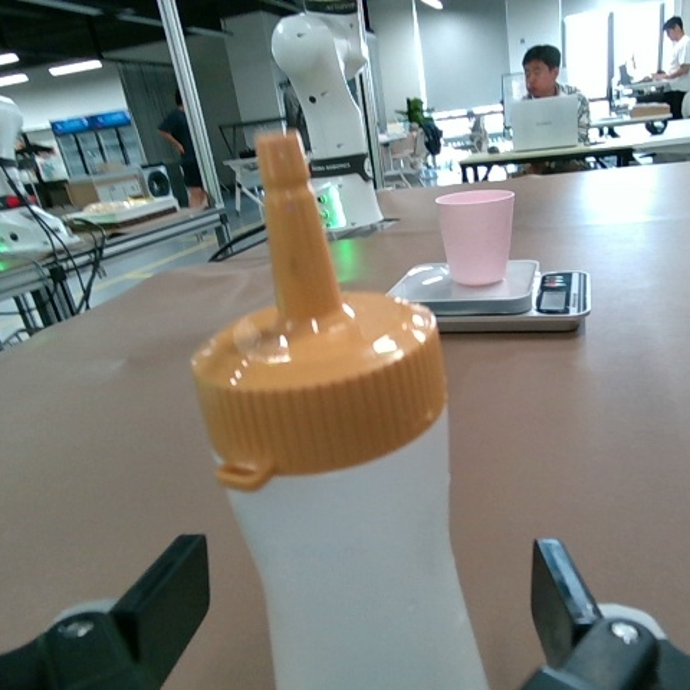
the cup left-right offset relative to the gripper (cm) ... 7 to the right
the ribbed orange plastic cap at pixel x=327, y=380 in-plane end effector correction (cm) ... 0 to the left / 6 up
